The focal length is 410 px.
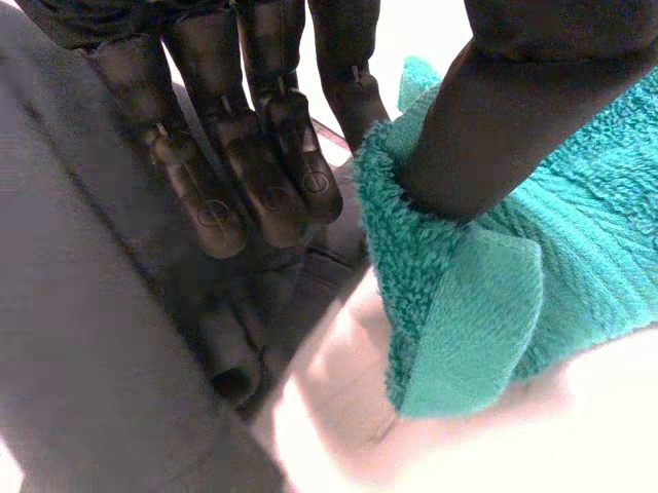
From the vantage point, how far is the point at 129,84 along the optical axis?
0.105 metres

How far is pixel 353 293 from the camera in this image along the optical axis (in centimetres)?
20.7

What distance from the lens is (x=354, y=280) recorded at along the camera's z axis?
21.3 centimetres

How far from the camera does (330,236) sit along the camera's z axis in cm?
21.5

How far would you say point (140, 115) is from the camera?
0.112 meters

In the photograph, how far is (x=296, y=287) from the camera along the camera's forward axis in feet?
0.635

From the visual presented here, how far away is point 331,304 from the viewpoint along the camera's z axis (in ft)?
0.656

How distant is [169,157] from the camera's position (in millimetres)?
114
